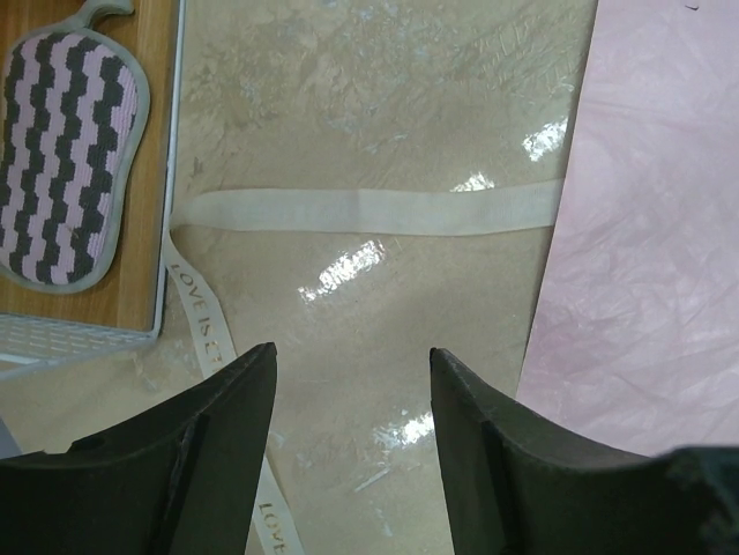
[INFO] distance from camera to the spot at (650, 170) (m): 0.24
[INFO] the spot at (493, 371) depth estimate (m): 0.26
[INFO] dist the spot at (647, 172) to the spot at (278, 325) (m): 0.22
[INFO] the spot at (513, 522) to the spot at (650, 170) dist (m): 0.23
